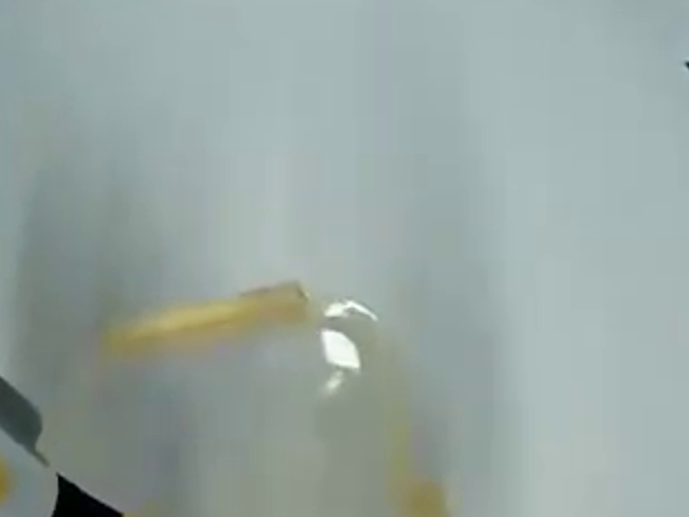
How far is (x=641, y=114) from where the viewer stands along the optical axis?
22.6cm

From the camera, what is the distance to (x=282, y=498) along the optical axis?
17.5cm

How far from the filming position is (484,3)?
0.255 metres

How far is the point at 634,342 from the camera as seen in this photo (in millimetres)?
187

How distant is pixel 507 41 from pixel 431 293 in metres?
0.161

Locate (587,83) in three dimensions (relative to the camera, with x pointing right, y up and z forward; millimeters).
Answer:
(135, 108, 233)

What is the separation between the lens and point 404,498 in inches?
6.78

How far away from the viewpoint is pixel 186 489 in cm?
17.8

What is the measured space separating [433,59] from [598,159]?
0.100 meters

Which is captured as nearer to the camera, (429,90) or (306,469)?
(306,469)

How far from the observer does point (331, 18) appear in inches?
9.98

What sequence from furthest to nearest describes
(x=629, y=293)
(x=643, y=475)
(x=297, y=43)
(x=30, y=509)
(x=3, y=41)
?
(x=3, y=41)
(x=297, y=43)
(x=629, y=293)
(x=643, y=475)
(x=30, y=509)

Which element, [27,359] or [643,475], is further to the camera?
[27,359]

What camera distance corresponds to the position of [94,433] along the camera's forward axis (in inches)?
7.40

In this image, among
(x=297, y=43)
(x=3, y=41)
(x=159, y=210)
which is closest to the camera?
(x=159, y=210)

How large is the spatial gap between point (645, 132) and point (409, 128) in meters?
0.136

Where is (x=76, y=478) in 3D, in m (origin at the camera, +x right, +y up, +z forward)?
(-0.130, -0.098, 0.182)

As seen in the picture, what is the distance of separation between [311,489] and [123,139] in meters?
0.206

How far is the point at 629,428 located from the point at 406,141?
0.169m

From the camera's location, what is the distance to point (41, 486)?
6.4cm

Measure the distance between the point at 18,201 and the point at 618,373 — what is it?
1.088 feet

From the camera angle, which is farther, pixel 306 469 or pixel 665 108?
pixel 665 108

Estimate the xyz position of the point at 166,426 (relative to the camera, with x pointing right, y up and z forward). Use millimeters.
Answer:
(-79, -71, 187)
